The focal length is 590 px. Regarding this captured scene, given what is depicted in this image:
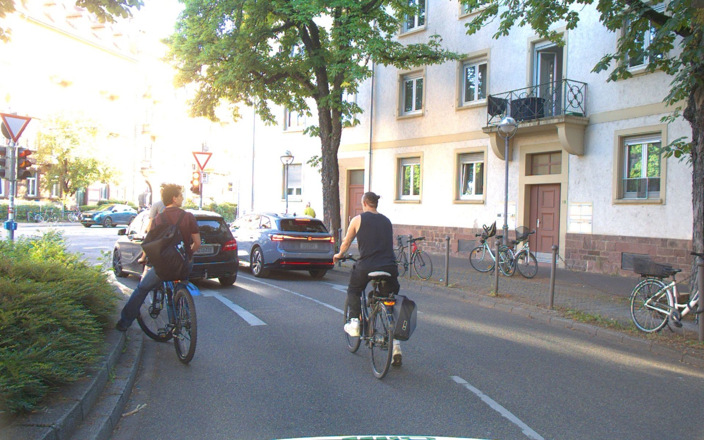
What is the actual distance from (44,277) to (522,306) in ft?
24.3

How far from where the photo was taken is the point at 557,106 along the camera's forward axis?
18603mm

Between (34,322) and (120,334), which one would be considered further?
(120,334)

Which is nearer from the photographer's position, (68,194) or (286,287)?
(286,287)

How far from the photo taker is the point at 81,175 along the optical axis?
47.6 m

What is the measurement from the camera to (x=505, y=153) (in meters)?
18.1

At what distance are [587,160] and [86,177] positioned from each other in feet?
138

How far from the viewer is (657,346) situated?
24.2 feet

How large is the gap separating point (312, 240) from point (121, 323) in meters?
7.64

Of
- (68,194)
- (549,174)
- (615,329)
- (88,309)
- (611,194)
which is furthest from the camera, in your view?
(68,194)

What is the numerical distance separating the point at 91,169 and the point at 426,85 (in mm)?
34885

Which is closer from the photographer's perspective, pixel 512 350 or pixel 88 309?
pixel 88 309

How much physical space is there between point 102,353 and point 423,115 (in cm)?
1788

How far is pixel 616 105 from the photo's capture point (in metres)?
15.2

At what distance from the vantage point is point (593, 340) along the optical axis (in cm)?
782

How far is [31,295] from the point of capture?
497 cm

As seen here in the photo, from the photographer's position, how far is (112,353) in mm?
5438

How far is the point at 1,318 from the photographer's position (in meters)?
4.45

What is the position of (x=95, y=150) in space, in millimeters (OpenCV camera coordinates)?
(-21604, -5167, 48758)

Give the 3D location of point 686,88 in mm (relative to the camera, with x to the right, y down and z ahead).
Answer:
(5308, -1963, 9563)

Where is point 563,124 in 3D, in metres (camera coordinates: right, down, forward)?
(5.47, -2.33, 15.75)

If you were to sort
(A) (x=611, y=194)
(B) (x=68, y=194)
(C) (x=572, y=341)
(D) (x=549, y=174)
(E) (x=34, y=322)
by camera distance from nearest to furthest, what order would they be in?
1. (E) (x=34, y=322)
2. (C) (x=572, y=341)
3. (A) (x=611, y=194)
4. (D) (x=549, y=174)
5. (B) (x=68, y=194)

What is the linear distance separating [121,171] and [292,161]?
28600mm
